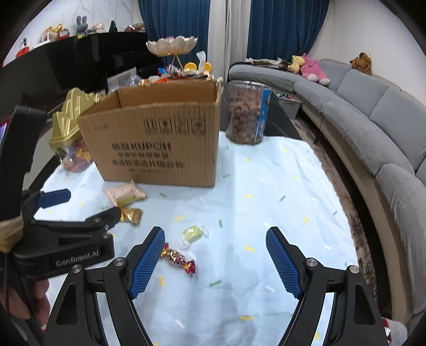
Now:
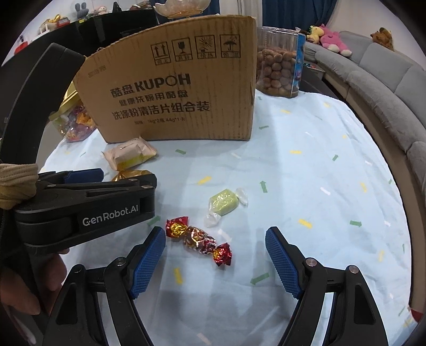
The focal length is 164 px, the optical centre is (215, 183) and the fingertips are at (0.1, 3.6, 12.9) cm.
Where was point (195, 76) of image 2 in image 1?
[174, 145]
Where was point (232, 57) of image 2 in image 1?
[199, 135]
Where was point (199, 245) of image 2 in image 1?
[175, 260]
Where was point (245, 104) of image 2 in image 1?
[209, 165]
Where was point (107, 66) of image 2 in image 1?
[110, 126]
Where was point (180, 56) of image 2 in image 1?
[164, 130]
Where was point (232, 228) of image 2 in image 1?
[197, 251]
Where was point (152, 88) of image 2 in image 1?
[144, 148]
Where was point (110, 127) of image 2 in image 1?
[108, 169]
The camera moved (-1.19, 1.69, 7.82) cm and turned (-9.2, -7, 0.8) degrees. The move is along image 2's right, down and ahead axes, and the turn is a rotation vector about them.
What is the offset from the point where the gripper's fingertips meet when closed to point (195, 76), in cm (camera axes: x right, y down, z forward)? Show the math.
Same point in image 1: (174, 145)
Lens distortion: too large to triangulate
Depth ≈ 13.3 cm
Right of the camera ≈ -1.9 cm
Down from the camera ≈ -10.2 cm
From the fingertips = (right, down, depth) - fingertips = (-1.9, -10.2, 13.3) - (0.1, 3.6, 12.9) = (-2.0, -13.8, 0.4) cm
Between the fingers? no
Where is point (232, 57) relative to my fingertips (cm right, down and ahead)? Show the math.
Same point in image 1: (199, 135)
Lens distortion: too large to triangulate
Depth ≈ 11.3 cm
Right of the camera ≈ 1.5 cm
Down from the camera ≈ -11.1 cm
From the fingertips = (right, down, depth) - fingertips = (1.5, -11.1, 11.3) - (0.1, 3.6, 12.9) = (1.4, -14.7, -1.6) cm
Between the fingers? no
